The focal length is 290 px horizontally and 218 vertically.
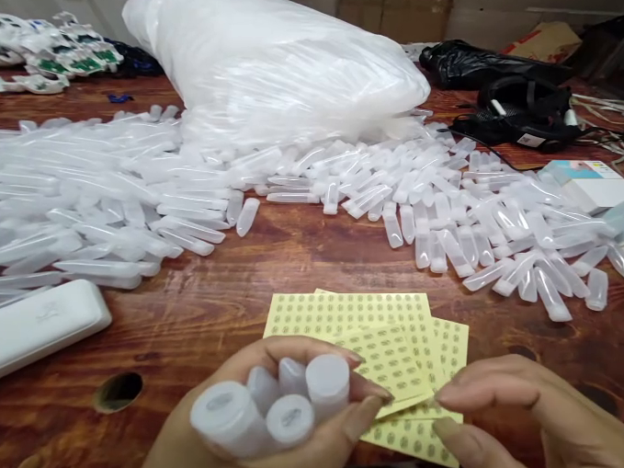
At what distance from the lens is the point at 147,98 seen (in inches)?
26.30

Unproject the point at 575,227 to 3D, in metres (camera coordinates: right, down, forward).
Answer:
(0.333, -0.008, 0.315)

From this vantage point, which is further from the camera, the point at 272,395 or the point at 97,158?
the point at 97,158

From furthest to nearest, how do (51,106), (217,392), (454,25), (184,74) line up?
1. (454,25)
2. (51,106)
3. (184,74)
4. (217,392)

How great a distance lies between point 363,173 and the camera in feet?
1.340

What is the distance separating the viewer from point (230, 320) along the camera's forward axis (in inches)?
12.37

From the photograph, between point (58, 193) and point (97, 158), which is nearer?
point (58, 193)

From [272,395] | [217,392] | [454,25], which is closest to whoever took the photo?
[217,392]

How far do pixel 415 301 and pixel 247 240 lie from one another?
21.7 cm

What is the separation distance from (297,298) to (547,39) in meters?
2.268

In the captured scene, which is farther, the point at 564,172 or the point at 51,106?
the point at 51,106

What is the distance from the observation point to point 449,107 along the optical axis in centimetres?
60.9

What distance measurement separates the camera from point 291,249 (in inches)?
14.34

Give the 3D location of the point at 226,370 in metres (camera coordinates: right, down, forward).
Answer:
(-0.036, 0.081, 0.154)

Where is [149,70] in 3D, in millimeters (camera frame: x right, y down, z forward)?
(-423, -579, 788)

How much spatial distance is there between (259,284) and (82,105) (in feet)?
2.224

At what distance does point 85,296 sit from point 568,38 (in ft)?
7.694

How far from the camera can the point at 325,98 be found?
37.7cm

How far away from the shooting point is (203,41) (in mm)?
413

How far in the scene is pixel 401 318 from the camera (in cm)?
29.4

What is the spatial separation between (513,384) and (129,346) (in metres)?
0.309

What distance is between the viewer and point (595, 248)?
1.030 ft

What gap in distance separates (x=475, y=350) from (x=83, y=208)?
0.481 m
